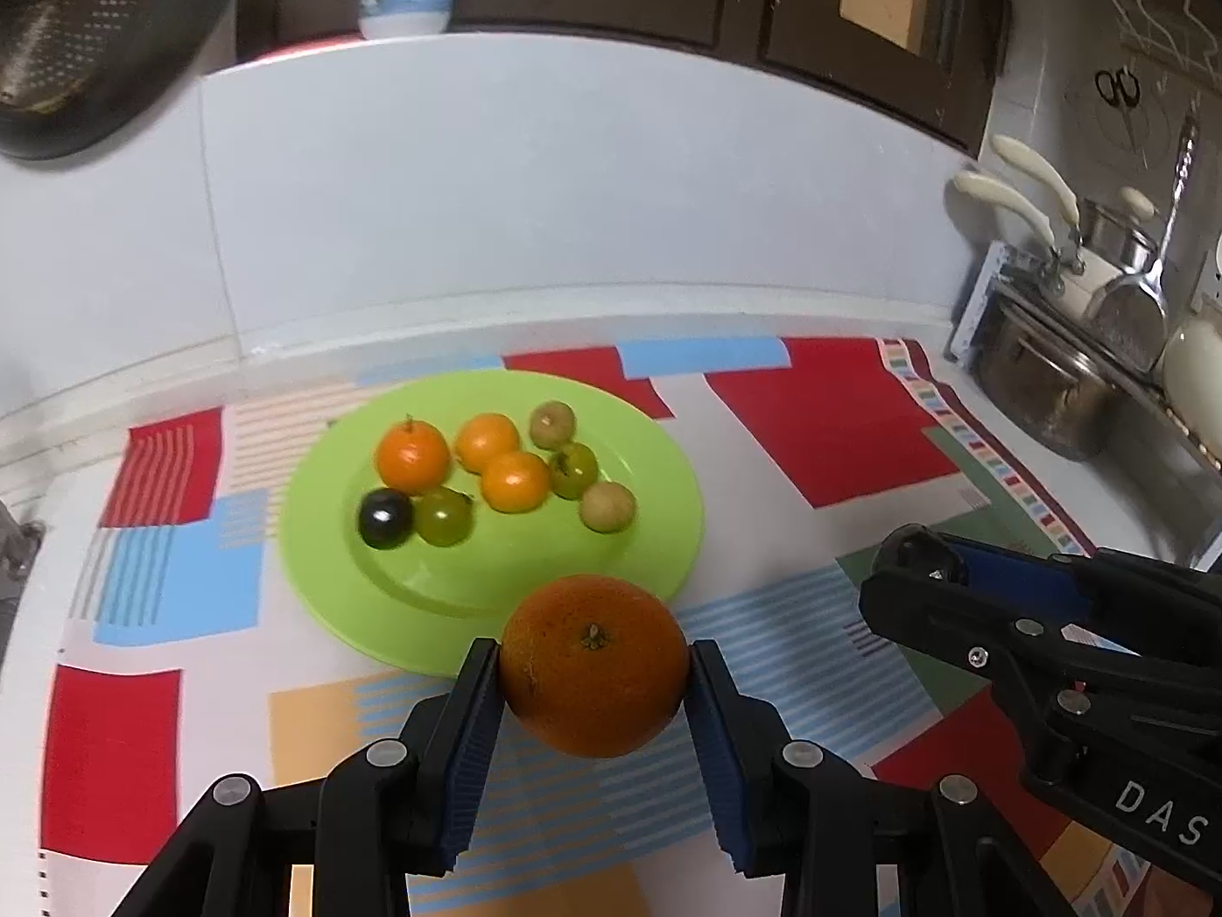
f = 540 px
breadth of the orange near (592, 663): 3.8 cm
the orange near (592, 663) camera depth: 10.0 cm
